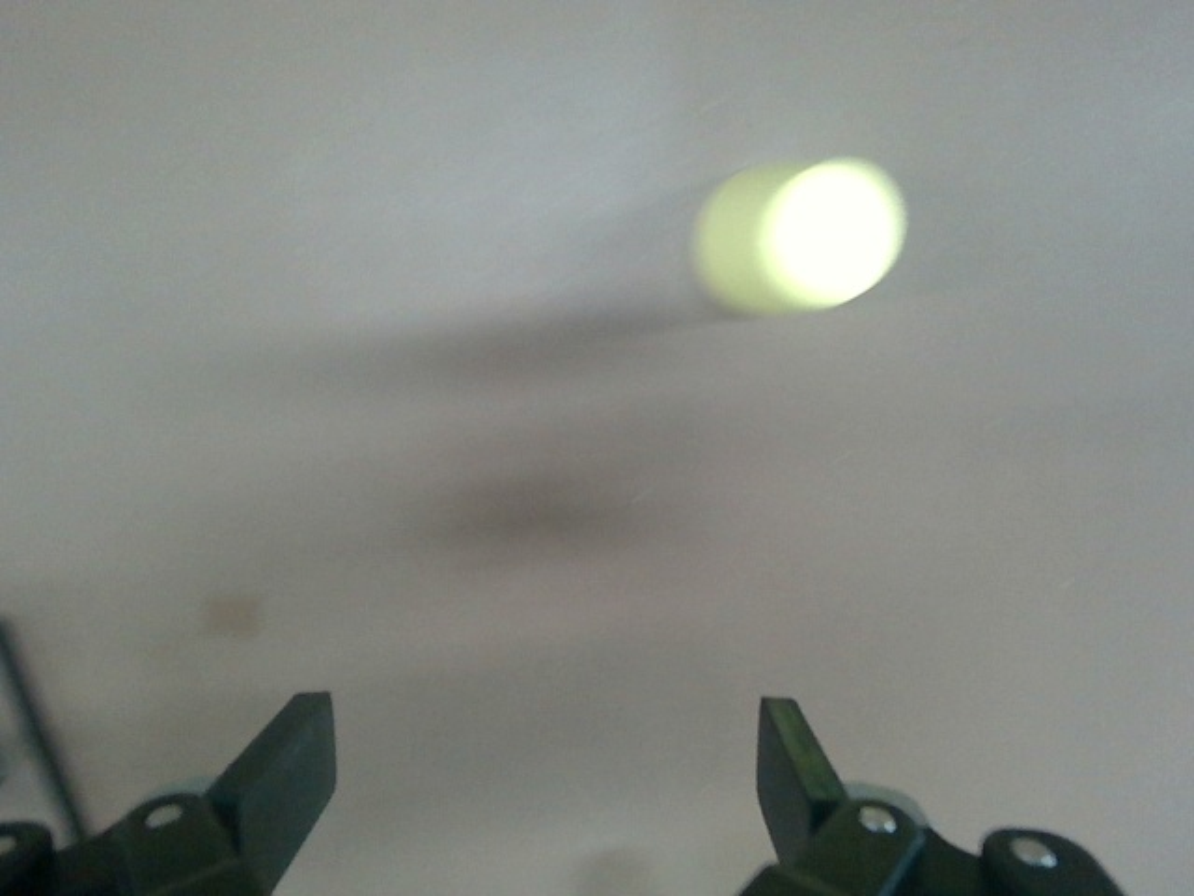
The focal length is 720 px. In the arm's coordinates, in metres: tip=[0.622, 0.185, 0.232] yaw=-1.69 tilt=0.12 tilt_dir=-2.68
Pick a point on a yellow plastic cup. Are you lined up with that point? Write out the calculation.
Yellow plastic cup: at (805, 236)
Spot straight below the gripper: (547, 468)
Error right in the image ≈ 0.106 m
Error up in the image ≈ 0.113 m
Image right, in the arm's axes = (cos(yaw), sin(yaw)) = (cos(-1.69), sin(-1.69)) = (-0.119, -0.993)
Image up, in the arm's axes = (-sin(yaw), cos(yaw)) = (0.993, -0.119)
Move = error right × image right + error up × image up = 0.106 × (-0.119, -0.993) + 0.113 × (0.993, -0.119) = (0.100, -0.119) m
Goal = tip + move = (0.622, 0.185) + (0.100, -0.119) = (0.722, 0.066) m
Distance to move = √(0.100² + (-0.119)²) = 0.155 m
Lined up (within 0.02 m)? 0.155 ≥ 0.02, so no
